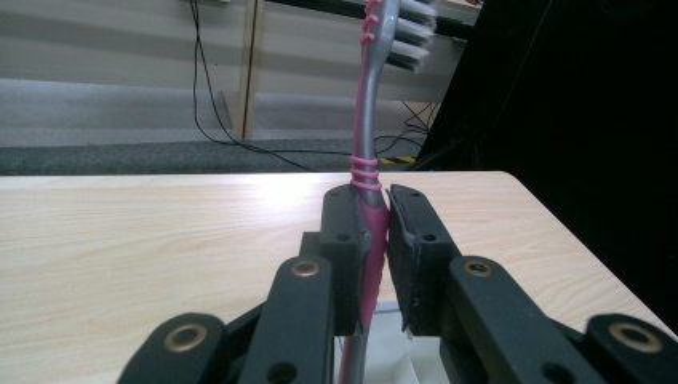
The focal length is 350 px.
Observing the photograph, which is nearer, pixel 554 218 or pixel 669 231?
pixel 554 218

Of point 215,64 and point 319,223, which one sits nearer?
point 319,223

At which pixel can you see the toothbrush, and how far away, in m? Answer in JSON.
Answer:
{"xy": [368, 160], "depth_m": 0.099}

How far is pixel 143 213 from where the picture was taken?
1.184 feet

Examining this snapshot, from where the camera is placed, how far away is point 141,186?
387mm

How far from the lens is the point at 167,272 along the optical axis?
0.32 m

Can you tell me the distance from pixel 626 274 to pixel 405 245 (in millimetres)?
1194

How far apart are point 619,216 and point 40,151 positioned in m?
1.96

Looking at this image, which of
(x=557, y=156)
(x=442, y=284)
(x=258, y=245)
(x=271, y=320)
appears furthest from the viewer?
(x=557, y=156)

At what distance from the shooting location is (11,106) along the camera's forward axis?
4.592 ft

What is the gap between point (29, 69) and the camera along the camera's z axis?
1.14 metres

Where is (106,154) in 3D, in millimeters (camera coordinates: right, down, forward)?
(-927, -151, 1372)

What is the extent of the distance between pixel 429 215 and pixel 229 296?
10.73 inches

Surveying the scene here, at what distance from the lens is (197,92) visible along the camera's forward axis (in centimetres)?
148.8

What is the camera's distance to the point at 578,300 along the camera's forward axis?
1.402ft

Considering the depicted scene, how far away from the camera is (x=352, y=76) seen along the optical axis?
1631 millimetres

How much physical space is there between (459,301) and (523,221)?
1.723 ft

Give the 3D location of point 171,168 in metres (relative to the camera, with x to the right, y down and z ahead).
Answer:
(-0.678, -0.095, 1.402)
